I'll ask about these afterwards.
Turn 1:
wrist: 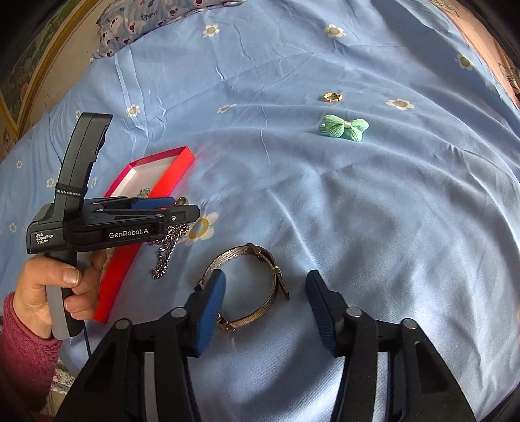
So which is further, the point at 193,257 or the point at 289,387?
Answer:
The point at 193,257
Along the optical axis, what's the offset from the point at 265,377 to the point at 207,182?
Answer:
6.0in
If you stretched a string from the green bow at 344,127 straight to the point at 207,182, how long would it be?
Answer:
6.8in
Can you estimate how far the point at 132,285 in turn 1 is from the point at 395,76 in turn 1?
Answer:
22.4in
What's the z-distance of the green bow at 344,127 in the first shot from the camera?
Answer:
6.7in
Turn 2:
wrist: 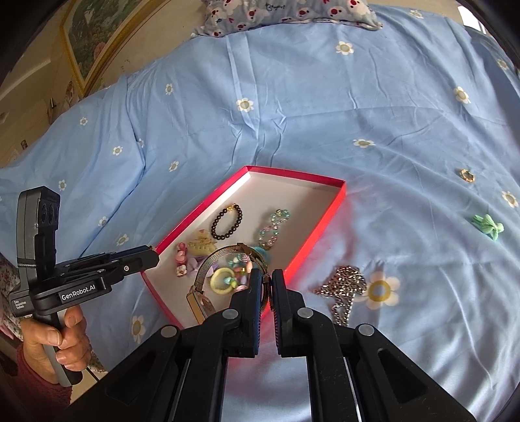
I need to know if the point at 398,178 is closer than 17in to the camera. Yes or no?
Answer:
Yes
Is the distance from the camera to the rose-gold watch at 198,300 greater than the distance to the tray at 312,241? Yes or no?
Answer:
No
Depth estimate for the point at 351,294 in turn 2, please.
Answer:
7.2in
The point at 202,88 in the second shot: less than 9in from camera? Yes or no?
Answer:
No
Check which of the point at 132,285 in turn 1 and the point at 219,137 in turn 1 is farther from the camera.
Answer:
The point at 219,137 in turn 1
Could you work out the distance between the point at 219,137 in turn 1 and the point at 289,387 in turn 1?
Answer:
12.2in
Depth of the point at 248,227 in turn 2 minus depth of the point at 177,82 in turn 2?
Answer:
-8.0in
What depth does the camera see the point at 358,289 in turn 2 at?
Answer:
7.2in
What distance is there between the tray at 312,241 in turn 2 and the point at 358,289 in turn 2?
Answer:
3.1in
